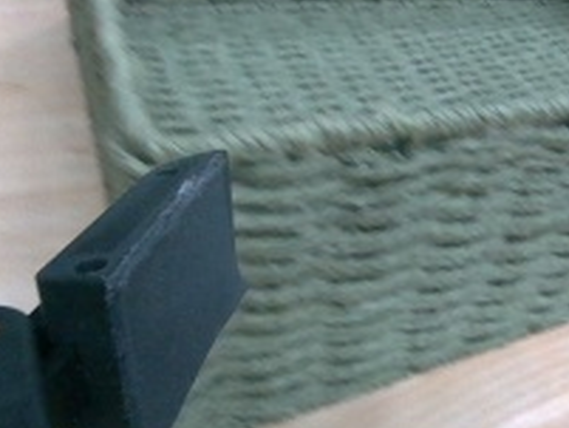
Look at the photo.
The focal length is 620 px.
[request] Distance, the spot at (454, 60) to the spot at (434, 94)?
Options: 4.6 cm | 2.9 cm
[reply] 4.6 cm
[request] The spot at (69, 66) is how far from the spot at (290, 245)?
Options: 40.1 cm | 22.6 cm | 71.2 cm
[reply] 22.6 cm
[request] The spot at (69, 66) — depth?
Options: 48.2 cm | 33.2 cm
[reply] 33.2 cm
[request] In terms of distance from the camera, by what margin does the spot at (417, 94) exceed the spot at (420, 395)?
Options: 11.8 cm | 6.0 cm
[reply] 11.8 cm
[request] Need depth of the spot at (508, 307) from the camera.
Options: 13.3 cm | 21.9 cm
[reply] 21.9 cm
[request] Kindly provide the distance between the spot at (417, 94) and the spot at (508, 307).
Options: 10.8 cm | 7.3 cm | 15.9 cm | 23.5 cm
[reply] 15.9 cm
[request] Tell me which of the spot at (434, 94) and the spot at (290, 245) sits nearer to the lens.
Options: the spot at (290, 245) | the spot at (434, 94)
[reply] the spot at (290, 245)
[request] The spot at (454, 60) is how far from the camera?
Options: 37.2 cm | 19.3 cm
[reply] 37.2 cm
